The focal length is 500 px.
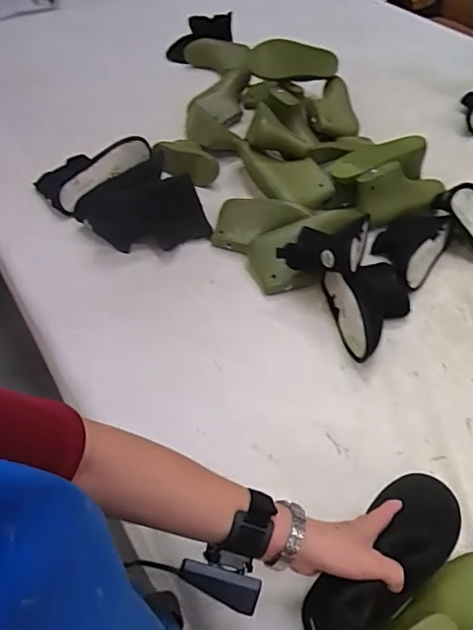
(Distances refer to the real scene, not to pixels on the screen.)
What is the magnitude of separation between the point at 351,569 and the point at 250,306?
0.433 m

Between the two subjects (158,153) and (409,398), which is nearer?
(409,398)

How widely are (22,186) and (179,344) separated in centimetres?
49.5

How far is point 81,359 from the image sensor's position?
28.41 inches

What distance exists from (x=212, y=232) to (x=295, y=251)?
0.612 ft

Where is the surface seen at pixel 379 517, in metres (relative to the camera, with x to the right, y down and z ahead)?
(0.142, 0.200, 0.493)

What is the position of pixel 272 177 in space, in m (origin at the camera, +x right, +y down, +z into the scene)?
(0.064, -0.244, 0.885)

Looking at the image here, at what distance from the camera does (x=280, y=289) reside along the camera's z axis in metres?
0.792

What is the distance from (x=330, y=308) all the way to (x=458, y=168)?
489mm

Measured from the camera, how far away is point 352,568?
1.404 ft

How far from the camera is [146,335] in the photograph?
2.470ft

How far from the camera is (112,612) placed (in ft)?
0.829

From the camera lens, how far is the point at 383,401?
0.674 meters

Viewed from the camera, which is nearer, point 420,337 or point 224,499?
point 224,499

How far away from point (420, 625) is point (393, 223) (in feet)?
2.063

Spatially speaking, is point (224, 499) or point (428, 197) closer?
point (224, 499)

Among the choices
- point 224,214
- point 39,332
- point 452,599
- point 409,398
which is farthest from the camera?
point 224,214

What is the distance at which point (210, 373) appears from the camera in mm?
696

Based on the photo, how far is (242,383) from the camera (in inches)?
27.03

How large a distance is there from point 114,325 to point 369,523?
0.464 m

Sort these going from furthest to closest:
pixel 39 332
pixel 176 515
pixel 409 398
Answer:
pixel 39 332 → pixel 409 398 → pixel 176 515

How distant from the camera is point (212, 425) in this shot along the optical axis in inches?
25.59

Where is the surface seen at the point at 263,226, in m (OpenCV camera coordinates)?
(0.046, -0.148, 0.832)
